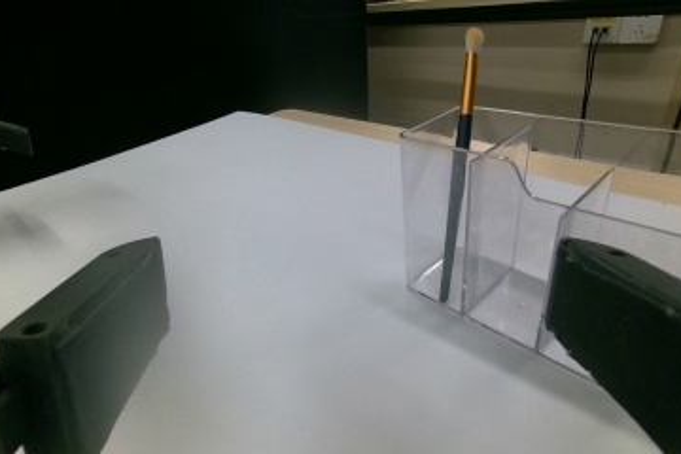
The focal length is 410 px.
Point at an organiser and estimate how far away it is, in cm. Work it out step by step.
Pixel: (608, 184)
Edge pixels: (538, 352), (566, 119)
Apparent span = √((566 - 538)² + (352 - 119)²) = 235 px
Physical span ≈ 11.4 cm
Distance from the camera = focal length · physical span / apparent span = 410 · 11.4 / 235 = 19.9 cm
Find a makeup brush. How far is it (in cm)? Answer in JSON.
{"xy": [473, 38], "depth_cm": 22.7}
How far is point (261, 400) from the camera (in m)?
0.200
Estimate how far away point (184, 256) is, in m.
0.326
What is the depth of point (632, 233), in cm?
14.6
